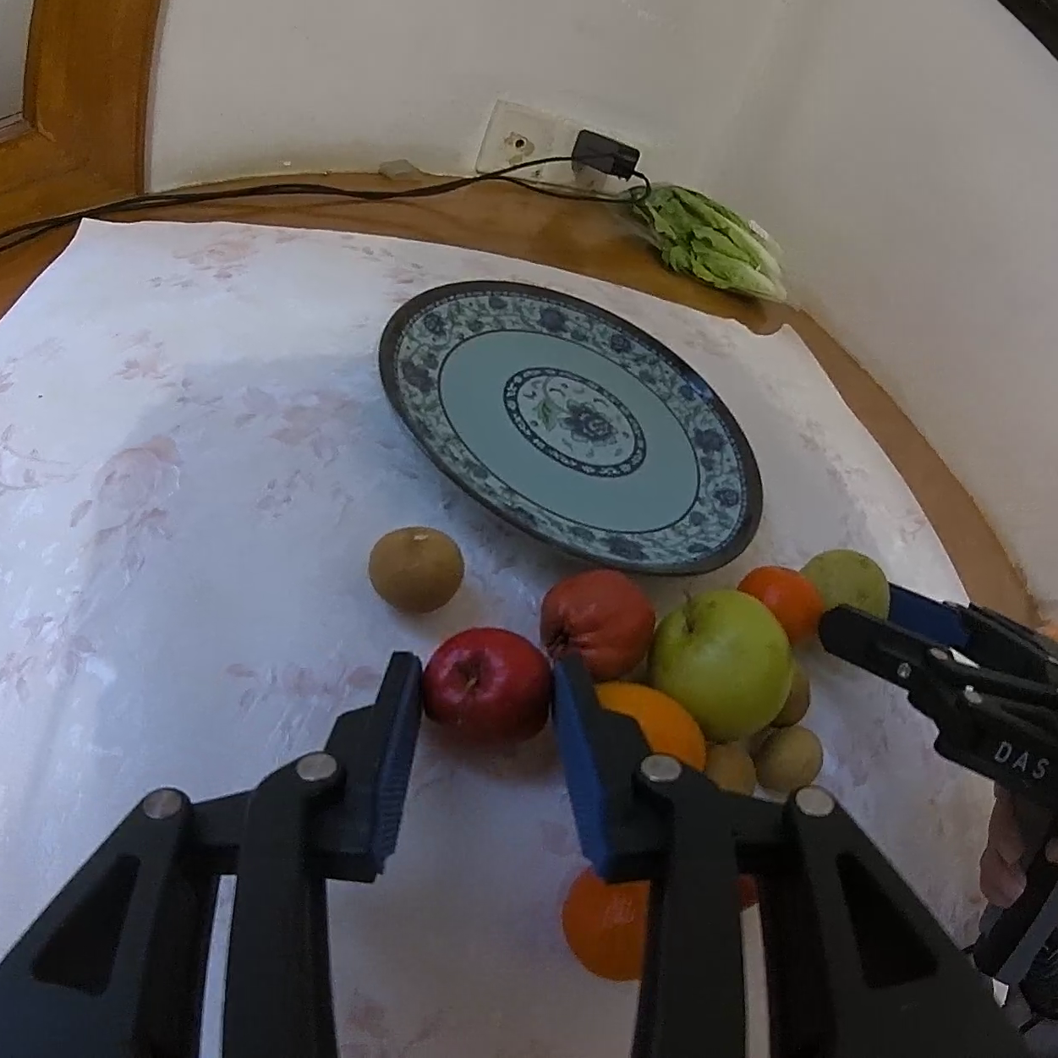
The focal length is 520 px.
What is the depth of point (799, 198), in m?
0.522
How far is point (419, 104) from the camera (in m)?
0.357
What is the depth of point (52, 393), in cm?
14.7
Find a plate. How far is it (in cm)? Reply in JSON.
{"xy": [715, 433], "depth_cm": 23.8}
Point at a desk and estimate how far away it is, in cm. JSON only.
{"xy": [123, 551], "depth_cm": 12.6}
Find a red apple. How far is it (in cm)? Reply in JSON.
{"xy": [487, 682], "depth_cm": 11.1}
